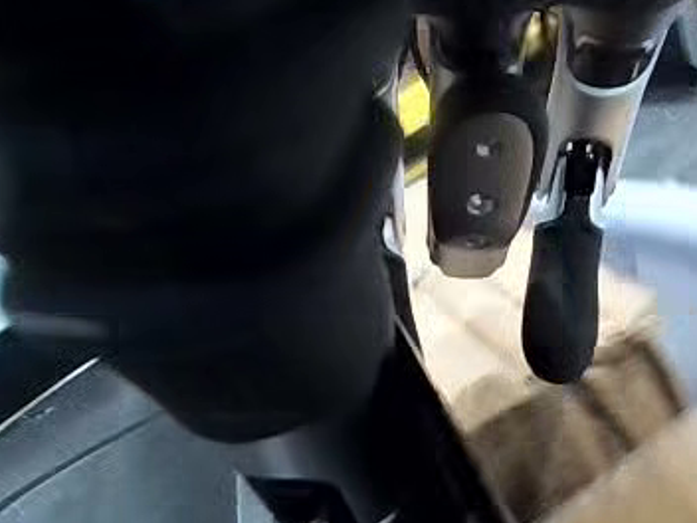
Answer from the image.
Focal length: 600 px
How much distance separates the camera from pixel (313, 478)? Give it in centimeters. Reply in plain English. Somewhere near 6.9 cm.
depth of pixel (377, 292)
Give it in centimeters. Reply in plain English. 6.2 cm.
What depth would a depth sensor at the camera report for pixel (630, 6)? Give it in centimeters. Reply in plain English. Roughly 6.3 cm.
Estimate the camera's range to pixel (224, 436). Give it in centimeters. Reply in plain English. I'd say 6.6 cm.
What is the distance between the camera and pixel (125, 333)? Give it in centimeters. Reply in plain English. Roughly 5.5 cm.
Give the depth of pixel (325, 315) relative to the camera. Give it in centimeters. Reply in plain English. 5.9 cm from the camera.
